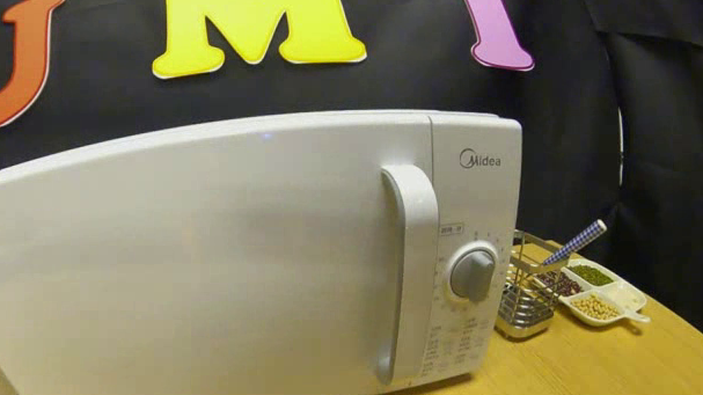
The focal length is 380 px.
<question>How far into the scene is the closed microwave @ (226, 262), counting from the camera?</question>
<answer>Around 19.0 cm.</answer>
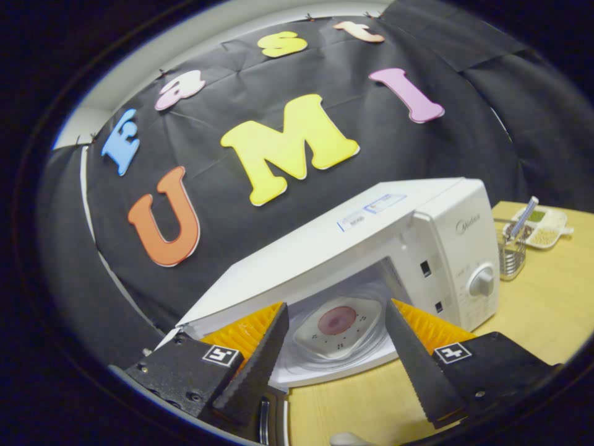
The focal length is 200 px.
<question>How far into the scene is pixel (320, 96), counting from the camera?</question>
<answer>Around 53.9 cm.</answer>
